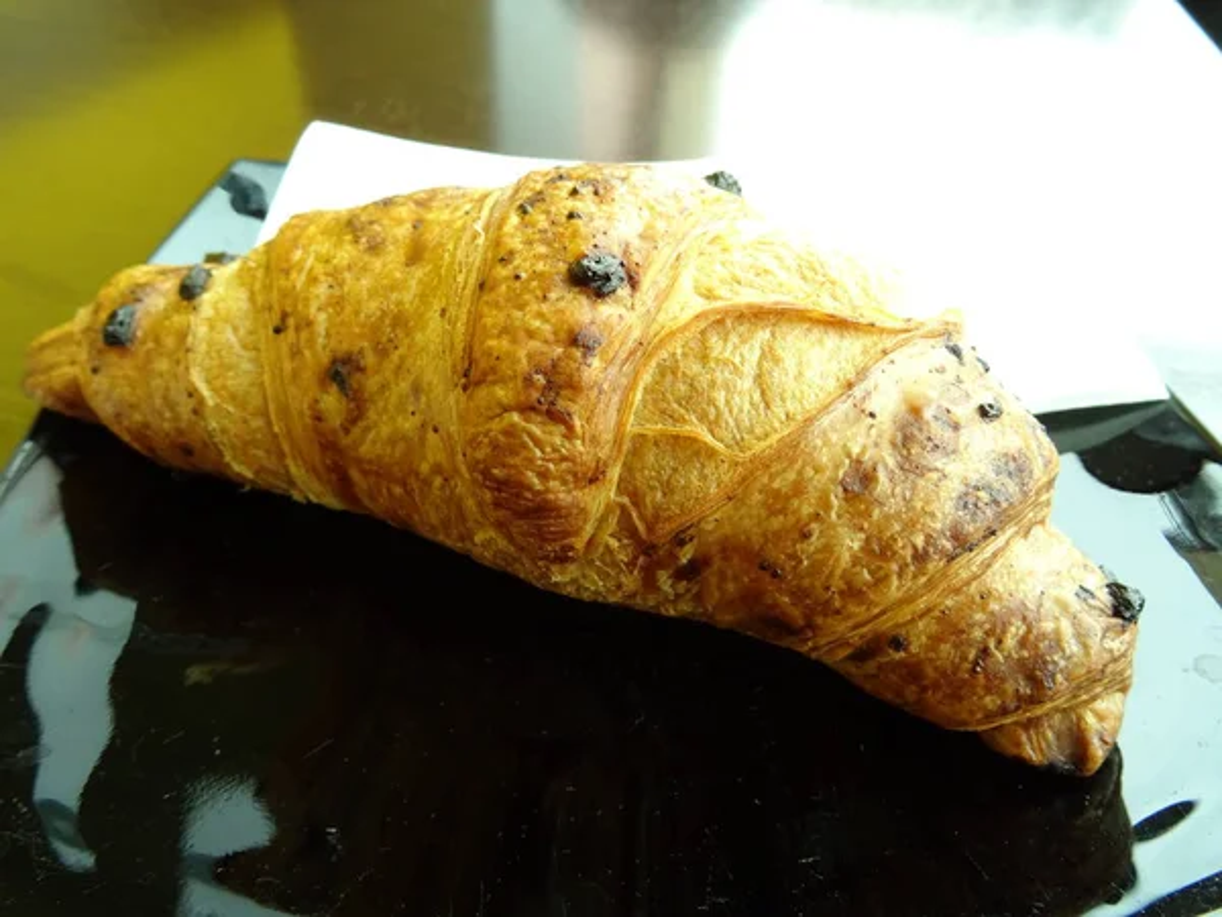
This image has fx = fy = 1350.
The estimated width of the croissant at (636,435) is 6 cm.
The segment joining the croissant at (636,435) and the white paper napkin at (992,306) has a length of 10 cm.
